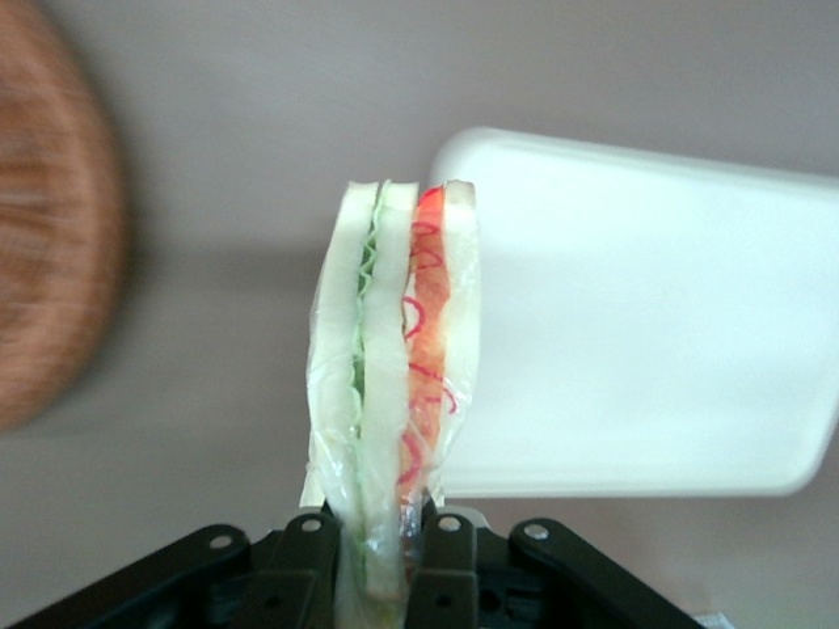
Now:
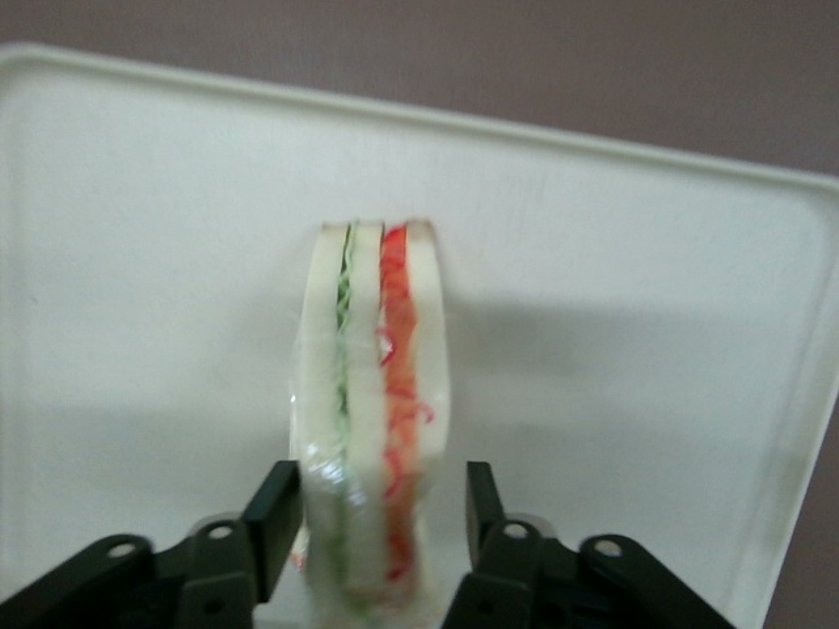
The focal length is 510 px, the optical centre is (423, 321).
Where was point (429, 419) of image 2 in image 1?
moved
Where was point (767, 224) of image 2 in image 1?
out of view
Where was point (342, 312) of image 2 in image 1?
moved
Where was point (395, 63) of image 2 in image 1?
[678, 138]
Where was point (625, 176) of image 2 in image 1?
[784, 197]
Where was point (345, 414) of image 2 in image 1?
moved
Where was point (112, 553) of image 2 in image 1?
on the gripper
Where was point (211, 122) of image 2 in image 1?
[578, 173]
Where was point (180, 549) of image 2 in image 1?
on the gripper
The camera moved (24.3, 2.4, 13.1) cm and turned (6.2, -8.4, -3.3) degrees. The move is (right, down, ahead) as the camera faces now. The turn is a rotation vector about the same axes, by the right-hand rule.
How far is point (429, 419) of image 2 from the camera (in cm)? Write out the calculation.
Match in image 1: it moved, so can't triangulate
Estimated depth ≈ 14.6 cm
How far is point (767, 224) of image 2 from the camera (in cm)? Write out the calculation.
Match in image 1: out of view, so can't triangulate
Estimated depth ≈ 21.7 cm
